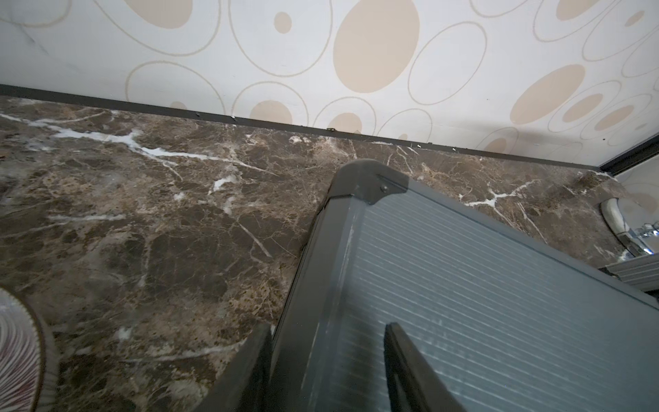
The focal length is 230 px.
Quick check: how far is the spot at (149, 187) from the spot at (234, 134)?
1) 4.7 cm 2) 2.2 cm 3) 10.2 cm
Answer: 3)
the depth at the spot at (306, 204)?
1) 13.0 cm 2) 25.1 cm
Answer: 2)
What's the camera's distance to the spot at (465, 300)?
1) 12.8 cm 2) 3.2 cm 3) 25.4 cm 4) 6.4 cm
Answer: 1)
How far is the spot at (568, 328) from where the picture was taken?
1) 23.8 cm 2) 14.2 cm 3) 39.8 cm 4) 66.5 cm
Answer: 2)
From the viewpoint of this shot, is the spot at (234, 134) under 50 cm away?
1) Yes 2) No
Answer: 1)
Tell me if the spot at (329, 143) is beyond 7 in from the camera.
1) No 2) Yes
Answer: 2)
